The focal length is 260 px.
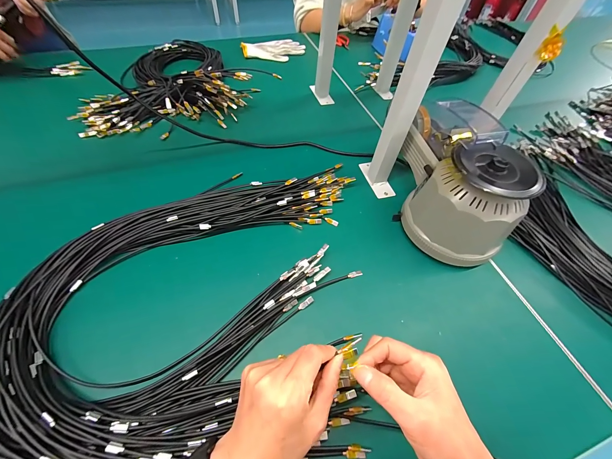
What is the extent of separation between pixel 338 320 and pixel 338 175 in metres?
0.297

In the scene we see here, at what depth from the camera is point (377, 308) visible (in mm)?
377

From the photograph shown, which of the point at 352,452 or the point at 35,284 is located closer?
the point at 352,452

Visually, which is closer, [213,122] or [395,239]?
[395,239]

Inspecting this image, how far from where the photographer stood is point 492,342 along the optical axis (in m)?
0.366

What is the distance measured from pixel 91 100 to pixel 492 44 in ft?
4.493

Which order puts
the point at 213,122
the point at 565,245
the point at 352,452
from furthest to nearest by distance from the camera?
the point at 213,122 → the point at 565,245 → the point at 352,452

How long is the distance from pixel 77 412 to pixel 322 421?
26.6cm

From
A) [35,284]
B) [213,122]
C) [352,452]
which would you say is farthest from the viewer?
[213,122]

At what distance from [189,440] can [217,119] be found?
59.2 cm

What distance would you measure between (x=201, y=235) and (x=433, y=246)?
37.1cm

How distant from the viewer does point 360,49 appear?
918mm

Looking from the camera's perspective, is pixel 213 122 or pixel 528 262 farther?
pixel 213 122

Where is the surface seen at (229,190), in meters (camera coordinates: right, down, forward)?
(-0.140, -0.070, 0.475)

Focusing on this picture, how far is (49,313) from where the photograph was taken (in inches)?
13.41

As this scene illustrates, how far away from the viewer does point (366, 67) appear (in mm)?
819

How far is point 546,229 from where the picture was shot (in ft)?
1.494

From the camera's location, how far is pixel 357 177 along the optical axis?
529 mm

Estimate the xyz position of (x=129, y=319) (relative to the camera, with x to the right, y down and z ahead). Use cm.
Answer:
(-24.8, 12.6, 36.6)

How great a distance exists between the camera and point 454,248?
0.384 meters

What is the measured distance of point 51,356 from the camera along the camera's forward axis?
31.6 cm

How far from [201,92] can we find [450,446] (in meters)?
0.752

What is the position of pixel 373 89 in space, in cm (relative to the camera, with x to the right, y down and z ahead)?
(19.8, -41.0, 76.1)
